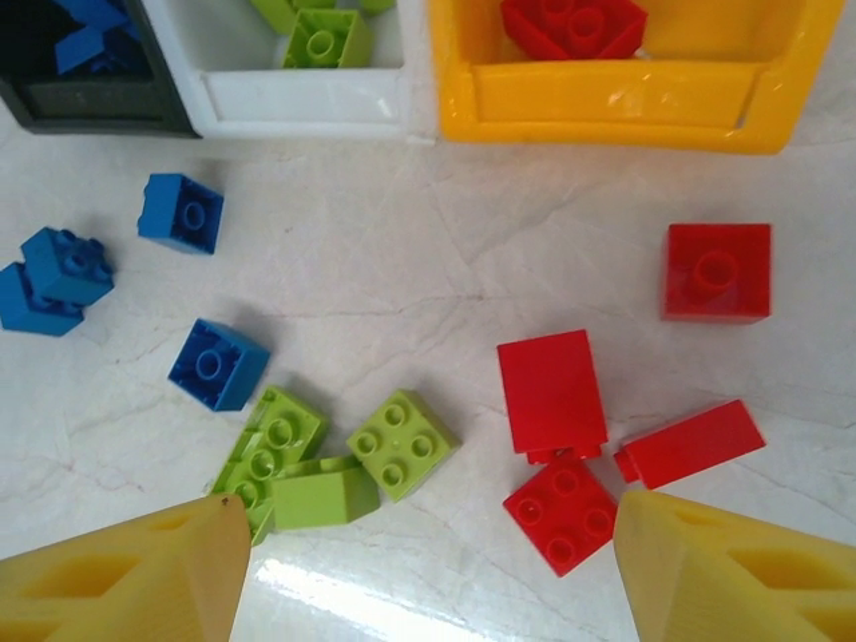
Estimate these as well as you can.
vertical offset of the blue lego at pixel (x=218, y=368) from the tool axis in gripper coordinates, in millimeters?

49 mm down

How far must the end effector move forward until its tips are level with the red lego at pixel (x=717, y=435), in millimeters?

63 mm

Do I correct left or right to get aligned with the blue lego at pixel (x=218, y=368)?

left

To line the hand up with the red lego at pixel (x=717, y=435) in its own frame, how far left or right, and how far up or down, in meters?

0.090 m to the right, then 0.031 m down

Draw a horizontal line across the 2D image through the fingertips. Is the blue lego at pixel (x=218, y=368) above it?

yes

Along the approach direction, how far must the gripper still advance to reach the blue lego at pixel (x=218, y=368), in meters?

0.132 m

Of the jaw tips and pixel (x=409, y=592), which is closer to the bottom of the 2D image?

pixel (x=409, y=592)

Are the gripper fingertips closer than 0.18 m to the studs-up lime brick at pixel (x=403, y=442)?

yes

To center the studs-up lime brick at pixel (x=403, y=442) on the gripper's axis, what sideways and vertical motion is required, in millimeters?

9 mm to the left, then 60 mm down

